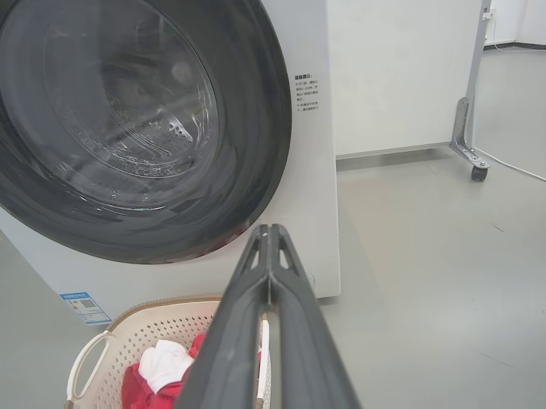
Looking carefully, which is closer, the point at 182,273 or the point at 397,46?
the point at 182,273

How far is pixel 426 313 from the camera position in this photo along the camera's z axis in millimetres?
566

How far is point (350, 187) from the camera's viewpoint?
3.617 feet

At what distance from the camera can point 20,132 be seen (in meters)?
0.43

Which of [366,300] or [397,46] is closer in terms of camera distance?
[366,300]

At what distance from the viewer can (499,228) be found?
750 millimetres

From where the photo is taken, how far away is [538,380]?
415 millimetres

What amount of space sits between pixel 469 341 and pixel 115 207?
0.68 m

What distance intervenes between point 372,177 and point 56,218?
102.0 cm

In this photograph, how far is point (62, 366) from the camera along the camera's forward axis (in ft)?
2.06

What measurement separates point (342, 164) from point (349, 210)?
1.070 ft

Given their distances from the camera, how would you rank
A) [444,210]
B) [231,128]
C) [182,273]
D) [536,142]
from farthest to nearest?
[536,142]
[444,210]
[182,273]
[231,128]

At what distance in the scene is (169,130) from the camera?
0.46 meters

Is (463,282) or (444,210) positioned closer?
(463,282)

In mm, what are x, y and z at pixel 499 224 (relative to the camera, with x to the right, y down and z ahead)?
(637, 55, 766)

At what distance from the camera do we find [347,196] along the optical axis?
1047mm

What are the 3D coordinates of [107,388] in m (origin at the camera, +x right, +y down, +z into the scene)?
(-0.276, 0.306, 0.447)

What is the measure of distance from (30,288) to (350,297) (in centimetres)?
99.7

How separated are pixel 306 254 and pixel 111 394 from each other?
0.41m

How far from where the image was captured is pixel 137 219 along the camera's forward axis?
47.8 centimetres

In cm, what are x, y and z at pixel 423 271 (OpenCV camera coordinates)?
(36.8, 16.5, 66.8)

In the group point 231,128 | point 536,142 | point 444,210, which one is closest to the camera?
point 231,128

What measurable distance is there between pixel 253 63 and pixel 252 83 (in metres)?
0.02
